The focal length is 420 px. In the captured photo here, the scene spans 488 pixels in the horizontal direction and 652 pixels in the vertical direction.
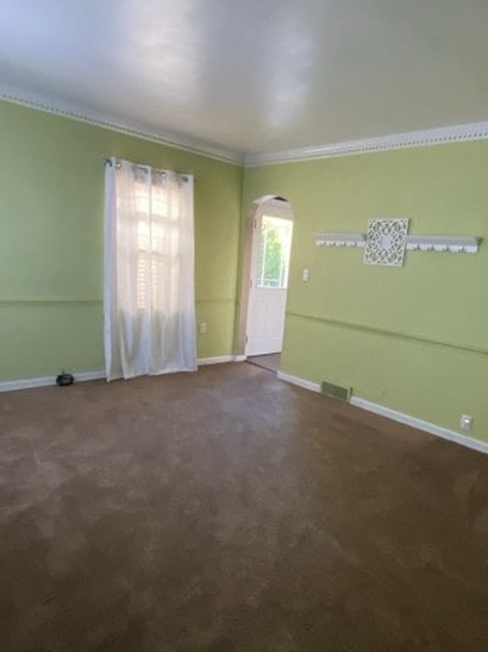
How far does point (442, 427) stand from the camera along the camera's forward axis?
3379mm

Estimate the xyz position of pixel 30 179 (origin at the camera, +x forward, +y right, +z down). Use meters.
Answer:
(3.82, -1.79, -1.21)

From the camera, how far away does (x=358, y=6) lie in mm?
1874

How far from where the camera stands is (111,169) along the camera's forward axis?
4131 mm

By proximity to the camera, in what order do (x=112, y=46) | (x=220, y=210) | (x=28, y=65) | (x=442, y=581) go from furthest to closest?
(x=220, y=210) → (x=28, y=65) → (x=112, y=46) → (x=442, y=581)

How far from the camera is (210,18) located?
7.02 ft

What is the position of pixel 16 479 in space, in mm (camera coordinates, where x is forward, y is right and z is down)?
(2510, -1324, 922)

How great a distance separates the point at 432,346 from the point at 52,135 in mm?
3754

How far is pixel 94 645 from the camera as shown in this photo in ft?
4.81

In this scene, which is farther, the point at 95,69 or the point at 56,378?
the point at 56,378

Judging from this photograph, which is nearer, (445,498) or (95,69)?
(445,498)

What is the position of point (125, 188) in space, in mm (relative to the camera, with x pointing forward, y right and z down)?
(4201, -1105, -1282)

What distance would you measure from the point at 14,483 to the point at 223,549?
1326 mm

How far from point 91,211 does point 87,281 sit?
657 millimetres

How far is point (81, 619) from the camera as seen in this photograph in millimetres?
1577

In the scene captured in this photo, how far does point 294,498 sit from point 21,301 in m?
2.99

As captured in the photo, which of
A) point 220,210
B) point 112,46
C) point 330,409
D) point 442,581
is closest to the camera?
point 442,581

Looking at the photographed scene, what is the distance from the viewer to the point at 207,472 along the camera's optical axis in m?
2.67

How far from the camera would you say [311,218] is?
174 inches

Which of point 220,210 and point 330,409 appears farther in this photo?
point 220,210

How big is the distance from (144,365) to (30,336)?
1.13 metres

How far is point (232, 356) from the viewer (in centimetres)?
556

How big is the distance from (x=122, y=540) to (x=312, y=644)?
1018mm
